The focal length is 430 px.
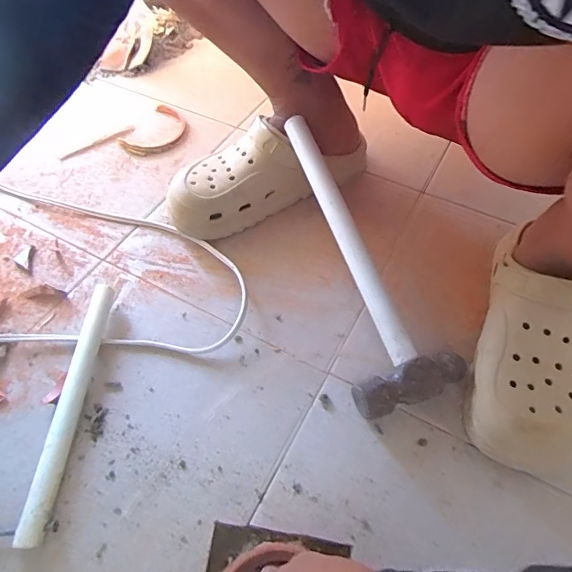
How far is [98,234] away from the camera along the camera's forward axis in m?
0.523

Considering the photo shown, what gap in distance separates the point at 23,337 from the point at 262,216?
0.289 metres

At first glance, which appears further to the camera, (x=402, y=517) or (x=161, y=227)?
(x=161, y=227)

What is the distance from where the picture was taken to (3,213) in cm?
52.7

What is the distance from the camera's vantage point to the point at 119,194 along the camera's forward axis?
569 mm

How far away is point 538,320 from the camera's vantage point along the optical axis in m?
0.379

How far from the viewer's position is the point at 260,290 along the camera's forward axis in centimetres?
47.8

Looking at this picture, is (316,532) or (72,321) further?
(72,321)

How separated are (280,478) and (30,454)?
0.701ft

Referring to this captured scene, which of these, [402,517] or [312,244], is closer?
[402,517]

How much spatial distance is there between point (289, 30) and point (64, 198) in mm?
352

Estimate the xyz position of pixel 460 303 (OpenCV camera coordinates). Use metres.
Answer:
(0.192, 0.019, 0.473)

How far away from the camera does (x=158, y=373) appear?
419 mm

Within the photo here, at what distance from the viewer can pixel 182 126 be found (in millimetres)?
645

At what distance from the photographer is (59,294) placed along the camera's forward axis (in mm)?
457

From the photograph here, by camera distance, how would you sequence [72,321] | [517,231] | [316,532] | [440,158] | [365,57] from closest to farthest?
[316,532], [365,57], [72,321], [517,231], [440,158]

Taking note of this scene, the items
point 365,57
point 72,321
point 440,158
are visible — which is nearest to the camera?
point 365,57

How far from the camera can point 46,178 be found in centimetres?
57.2

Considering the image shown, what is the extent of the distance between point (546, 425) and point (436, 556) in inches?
5.25

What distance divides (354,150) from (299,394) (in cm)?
32.8

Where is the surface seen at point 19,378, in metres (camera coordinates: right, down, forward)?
(-0.253, 0.088, 0.406)

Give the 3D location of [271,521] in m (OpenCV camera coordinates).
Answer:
(-0.012, 0.189, 0.344)
